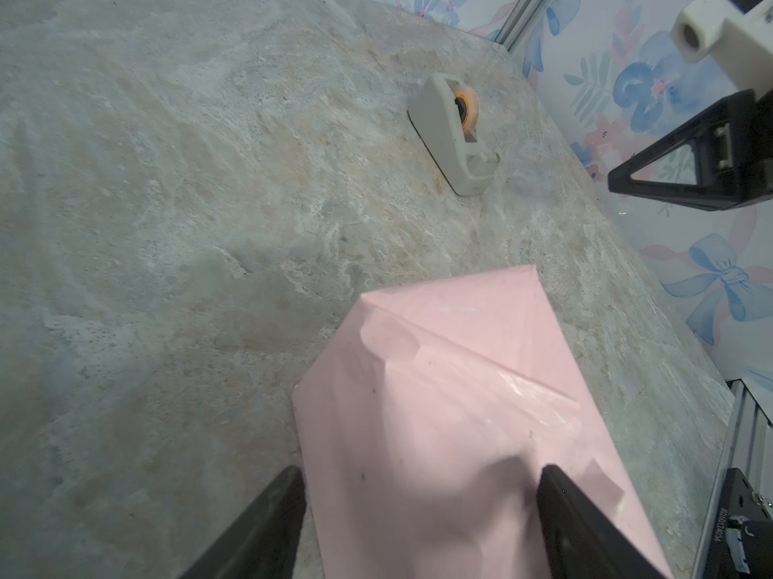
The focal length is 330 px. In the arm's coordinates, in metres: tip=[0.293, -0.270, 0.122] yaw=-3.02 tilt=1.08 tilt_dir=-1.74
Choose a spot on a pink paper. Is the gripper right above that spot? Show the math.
Pink paper: pixel (443, 397)
Spot straight below the gripper: (421, 483)
Offset right in the image: about 0.000 m
Offset up in the image: about 0.019 m
Image right, in the arm's axes = (cos(yaw), sin(yaw)) = (cos(-3.02), sin(-3.02)) = (-0.993, -0.121)
Image up, in the arm's axes = (-sin(yaw), cos(yaw)) = (0.121, -0.993)
Move = offset right * image right + offset up * image up = 0.000 * (-0.993, -0.121) + 0.019 * (0.121, -0.993) = (0.002, -0.019) m
New position = tip + move = (0.293, -0.270) + (0.002, -0.019) = (0.295, -0.289) m
Distance to move = sqrt(0.002^2 + (-0.019)^2) = 0.019 m
Lined up (within 0.02 m)? 0.019 < 0.02, so yes
